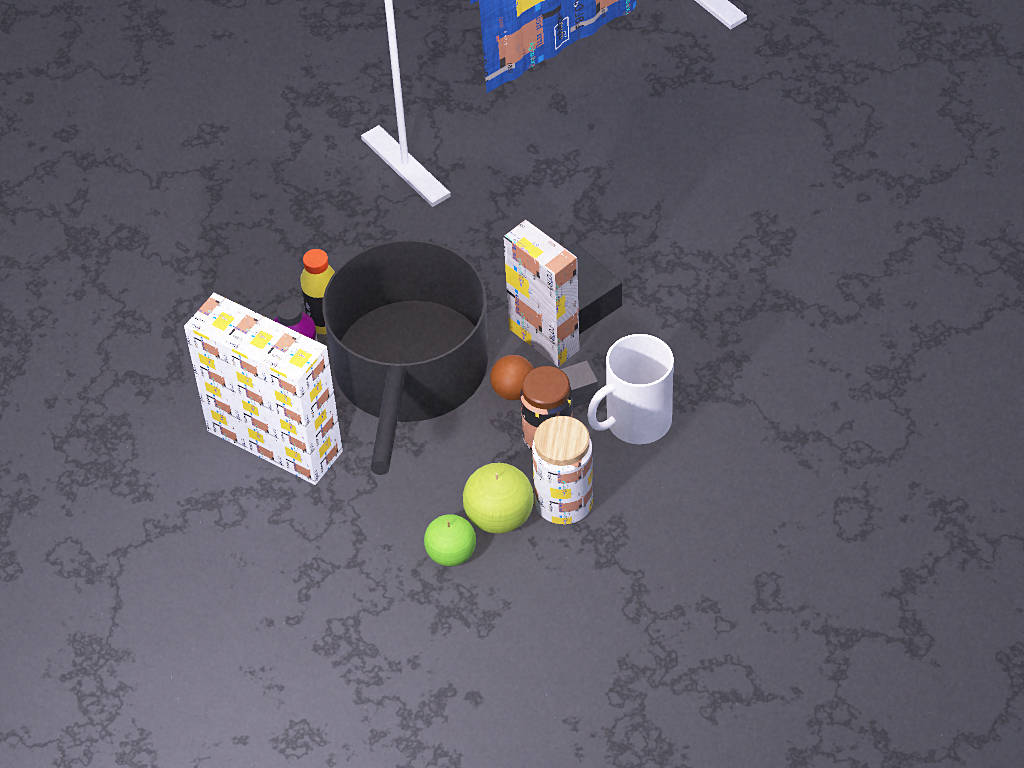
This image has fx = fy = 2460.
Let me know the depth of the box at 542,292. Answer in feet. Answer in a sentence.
The depth is 9.8 ft.

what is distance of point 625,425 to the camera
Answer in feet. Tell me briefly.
9.7 ft or so.

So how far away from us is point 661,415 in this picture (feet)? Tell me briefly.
Looks like 9.7 ft.

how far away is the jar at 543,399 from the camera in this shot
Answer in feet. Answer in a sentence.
I'd estimate 9.5 ft.

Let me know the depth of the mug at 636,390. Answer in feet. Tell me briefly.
Estimated at 9.5 ft.

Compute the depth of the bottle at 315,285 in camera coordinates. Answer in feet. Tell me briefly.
Roughly 10.0 ft from the viewpoint.

